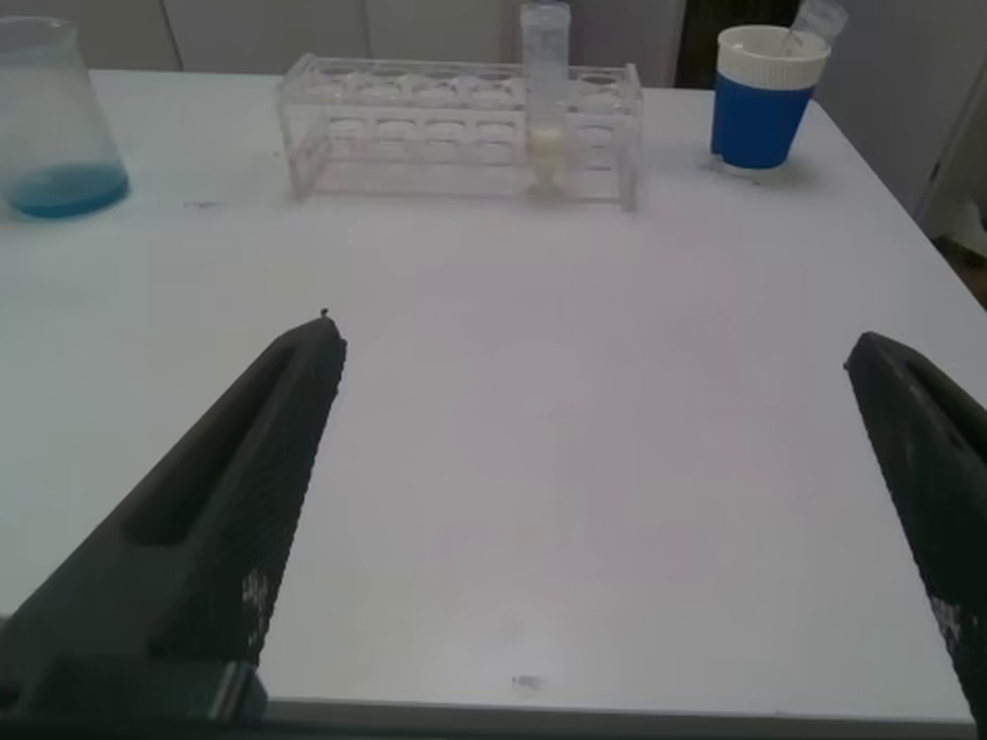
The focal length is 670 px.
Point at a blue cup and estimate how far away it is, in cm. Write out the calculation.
Pixel: (772, 64)
Endpoints: (716, 95), (807, 101)
Span in pixels = √((807 − 716)² + (101 − 95)²) = 91 px
Physical span ≈ 6.3 cm
Depth = focal length × physical span / span in pixels = 670 × 6.3 / 91 = 46.4 cm
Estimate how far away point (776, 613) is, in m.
0.24
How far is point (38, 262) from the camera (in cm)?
39.9
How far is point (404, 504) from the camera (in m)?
0.27
